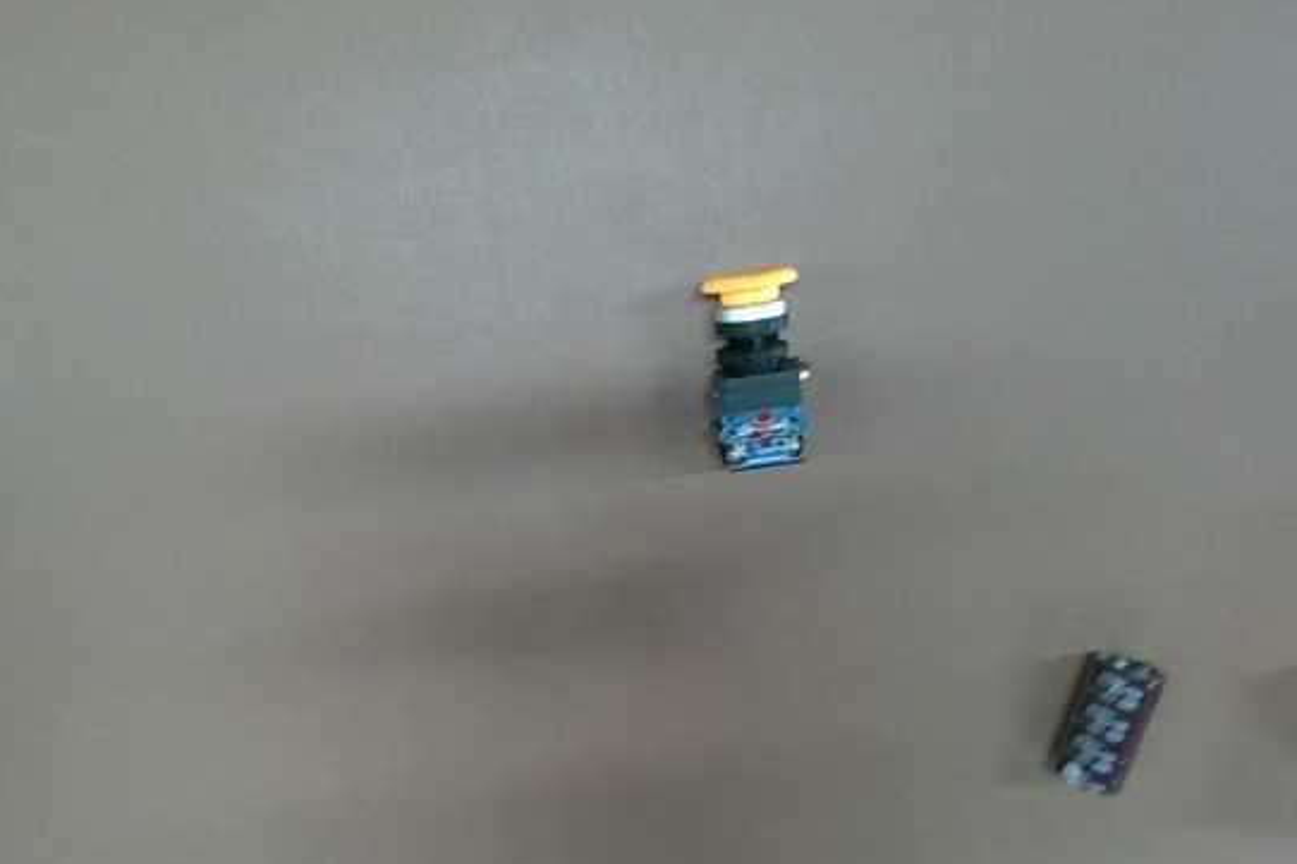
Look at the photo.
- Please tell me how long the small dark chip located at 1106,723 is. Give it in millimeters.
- 65 mm
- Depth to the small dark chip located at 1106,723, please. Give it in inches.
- 16.7 in
